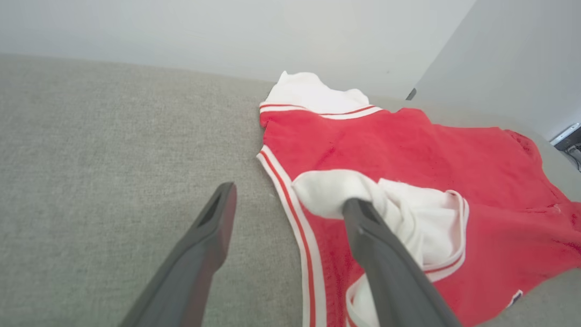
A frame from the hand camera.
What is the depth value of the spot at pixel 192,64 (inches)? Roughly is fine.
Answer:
19 inches.
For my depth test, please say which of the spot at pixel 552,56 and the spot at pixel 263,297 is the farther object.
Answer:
The spot at pixel 552,56.
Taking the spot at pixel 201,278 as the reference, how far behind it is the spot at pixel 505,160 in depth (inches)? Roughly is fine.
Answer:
11 inches.
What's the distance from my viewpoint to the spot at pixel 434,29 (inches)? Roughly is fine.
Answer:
21 inches.
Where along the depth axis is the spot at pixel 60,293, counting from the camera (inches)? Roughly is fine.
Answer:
6 inches.
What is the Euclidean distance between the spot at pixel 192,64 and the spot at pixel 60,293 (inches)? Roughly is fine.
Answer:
17 inches.
